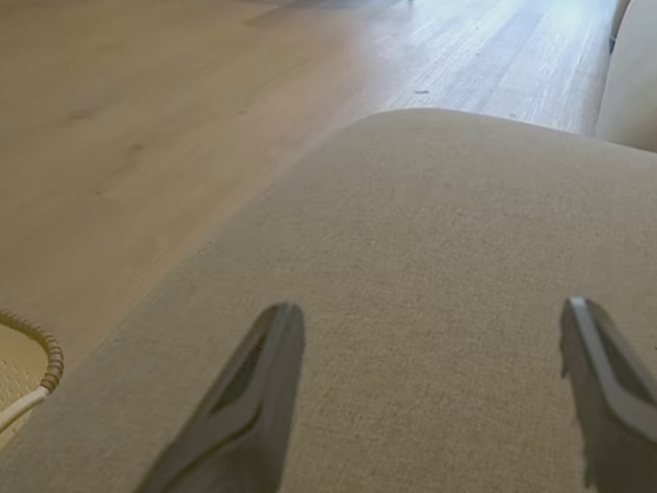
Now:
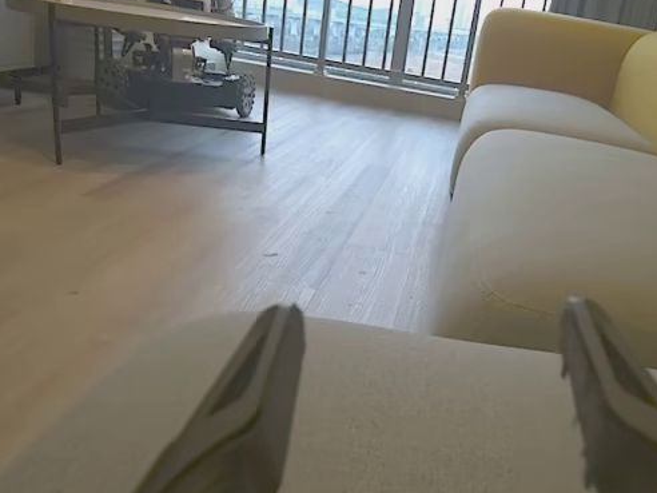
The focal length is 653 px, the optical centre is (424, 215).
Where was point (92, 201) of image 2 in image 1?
[253, 28]
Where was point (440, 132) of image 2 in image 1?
out of view
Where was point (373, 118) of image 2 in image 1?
out of view
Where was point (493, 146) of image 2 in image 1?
out of view
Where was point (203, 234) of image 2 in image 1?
[357, 65]
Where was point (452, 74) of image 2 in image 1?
out of view
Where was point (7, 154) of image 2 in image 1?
out of view
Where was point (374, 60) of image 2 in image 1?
out of view
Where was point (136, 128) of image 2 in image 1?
out of view
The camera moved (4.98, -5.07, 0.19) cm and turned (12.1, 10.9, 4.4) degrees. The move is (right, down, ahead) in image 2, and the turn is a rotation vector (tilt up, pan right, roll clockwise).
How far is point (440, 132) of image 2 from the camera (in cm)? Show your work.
Match in image 1: out of view, so can't triangulate
Depth: about 301.4 cm
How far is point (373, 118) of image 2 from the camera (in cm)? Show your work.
Match in image 1: out of view, so can't triangulate
Depth: about 317.4 cm
